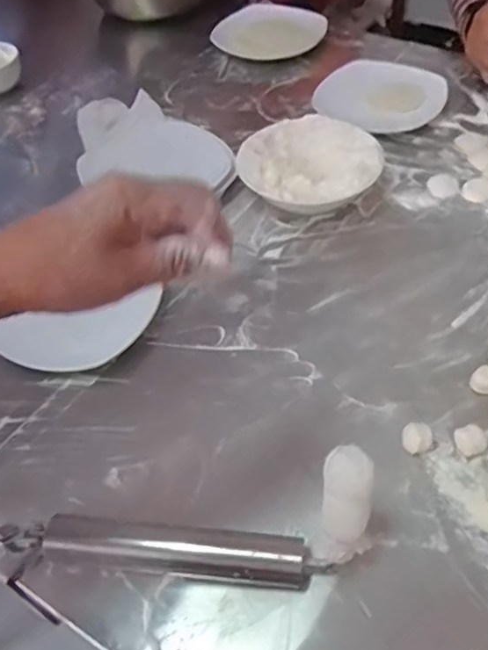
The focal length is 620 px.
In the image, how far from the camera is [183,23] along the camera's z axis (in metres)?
1.09

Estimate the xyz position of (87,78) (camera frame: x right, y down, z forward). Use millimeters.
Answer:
(-236, -372, 973)

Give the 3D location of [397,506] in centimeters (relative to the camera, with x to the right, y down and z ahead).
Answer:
(12.9, 15.3, 51.4)

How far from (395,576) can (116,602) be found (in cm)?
22.0

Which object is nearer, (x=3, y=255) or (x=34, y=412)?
(x=3, y=255)

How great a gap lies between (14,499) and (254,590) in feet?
0.74

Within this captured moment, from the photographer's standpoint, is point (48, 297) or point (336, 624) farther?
point (336, 624)

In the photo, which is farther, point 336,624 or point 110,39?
point 110,39

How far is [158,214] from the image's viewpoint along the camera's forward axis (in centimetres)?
31.2

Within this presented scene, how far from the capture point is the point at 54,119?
3.040 ft

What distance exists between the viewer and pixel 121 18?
43.49 inches

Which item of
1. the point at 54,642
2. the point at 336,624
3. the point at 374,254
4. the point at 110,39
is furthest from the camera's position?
the point at 110,39

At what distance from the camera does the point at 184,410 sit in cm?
58.8

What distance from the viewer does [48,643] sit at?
100.6cm

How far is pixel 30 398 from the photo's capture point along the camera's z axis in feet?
2.01

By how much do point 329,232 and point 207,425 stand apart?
297 mm

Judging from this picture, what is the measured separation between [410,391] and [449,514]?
0.12 m

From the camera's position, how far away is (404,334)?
0.63m

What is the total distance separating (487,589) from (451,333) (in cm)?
25.8

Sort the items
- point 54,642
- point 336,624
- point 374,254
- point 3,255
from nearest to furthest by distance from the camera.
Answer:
point 3,255 → point 336,624 → point 374,254 → point 54,642

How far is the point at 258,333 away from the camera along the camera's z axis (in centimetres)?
65.1

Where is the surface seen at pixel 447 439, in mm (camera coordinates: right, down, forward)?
(185, 104, 556)

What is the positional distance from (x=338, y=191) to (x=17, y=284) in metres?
0.48
